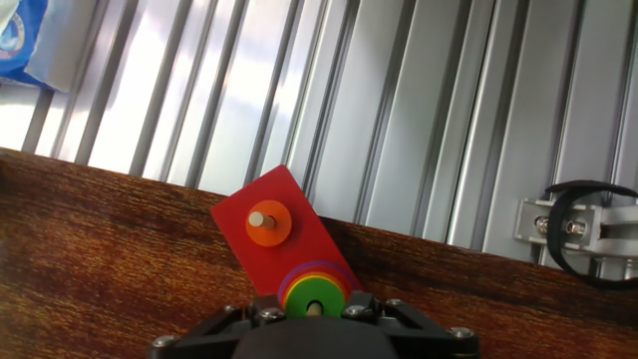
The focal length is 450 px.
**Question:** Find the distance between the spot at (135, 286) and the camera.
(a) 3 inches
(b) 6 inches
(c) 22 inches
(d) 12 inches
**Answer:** (d) 12 inches

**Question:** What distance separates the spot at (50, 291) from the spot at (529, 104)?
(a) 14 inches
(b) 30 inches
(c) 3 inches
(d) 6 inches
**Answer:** (a) 14 inches

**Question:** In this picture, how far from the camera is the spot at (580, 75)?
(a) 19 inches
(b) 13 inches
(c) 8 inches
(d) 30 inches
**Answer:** (b) 13 inches

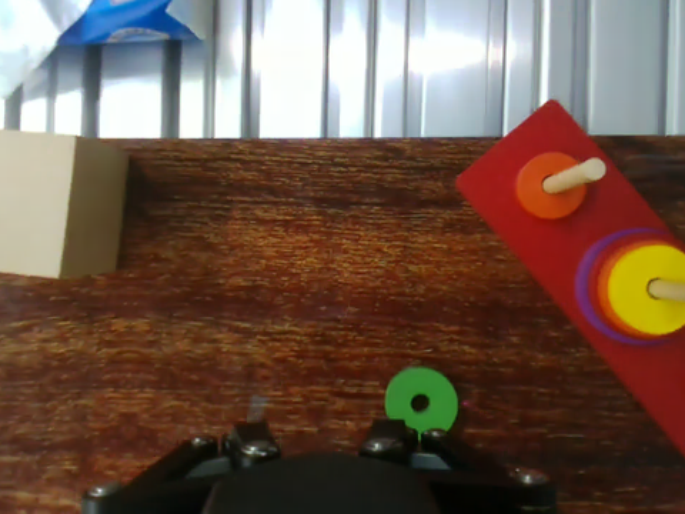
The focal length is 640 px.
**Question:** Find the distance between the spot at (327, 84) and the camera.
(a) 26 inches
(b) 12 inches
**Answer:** (b) 12 inches

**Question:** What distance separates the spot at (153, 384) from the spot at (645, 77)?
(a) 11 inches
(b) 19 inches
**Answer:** (a) 11 inches

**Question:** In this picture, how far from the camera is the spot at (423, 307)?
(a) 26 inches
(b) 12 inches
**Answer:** (b) 12 inches

